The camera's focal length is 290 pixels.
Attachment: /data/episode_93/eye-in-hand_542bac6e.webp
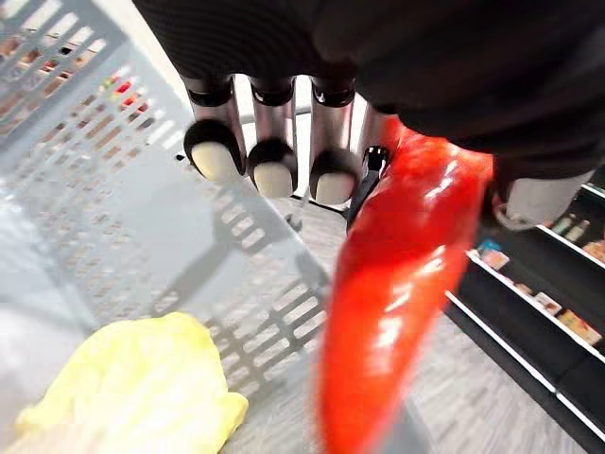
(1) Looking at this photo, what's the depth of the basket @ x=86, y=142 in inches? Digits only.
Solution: 9.6
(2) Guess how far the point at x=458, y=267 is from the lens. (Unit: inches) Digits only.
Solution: 3.3
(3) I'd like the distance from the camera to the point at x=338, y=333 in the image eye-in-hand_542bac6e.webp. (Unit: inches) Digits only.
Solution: 3.2
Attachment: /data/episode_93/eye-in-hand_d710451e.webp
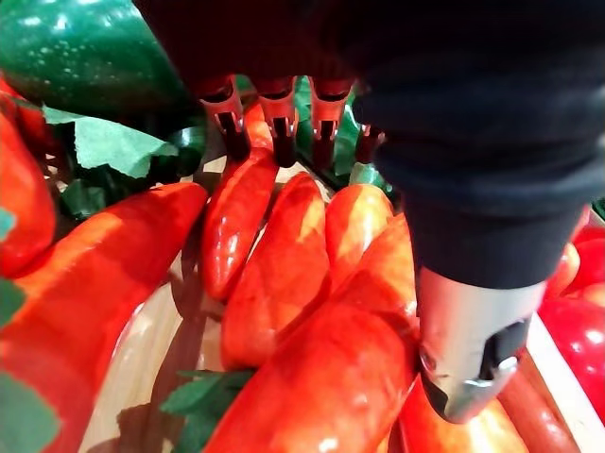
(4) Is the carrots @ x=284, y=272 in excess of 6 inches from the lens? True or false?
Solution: false
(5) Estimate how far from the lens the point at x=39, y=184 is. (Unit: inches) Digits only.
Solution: 3.6
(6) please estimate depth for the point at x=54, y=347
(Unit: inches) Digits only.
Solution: 3.0
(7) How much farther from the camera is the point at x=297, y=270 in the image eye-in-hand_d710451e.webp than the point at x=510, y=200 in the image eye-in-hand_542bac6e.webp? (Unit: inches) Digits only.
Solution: 1.1
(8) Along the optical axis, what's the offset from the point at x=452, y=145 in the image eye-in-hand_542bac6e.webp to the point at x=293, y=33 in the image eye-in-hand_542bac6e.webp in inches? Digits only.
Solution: -1.2
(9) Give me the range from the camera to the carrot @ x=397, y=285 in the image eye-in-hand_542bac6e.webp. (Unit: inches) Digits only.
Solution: 3.0
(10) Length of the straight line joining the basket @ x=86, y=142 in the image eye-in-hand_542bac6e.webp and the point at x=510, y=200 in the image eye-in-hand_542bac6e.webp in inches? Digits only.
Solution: 12.0
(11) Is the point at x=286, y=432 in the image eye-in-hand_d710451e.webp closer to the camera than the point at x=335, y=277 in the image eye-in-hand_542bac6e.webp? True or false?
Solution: true
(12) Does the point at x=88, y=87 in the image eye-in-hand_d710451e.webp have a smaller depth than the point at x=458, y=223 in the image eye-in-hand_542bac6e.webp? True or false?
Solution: false
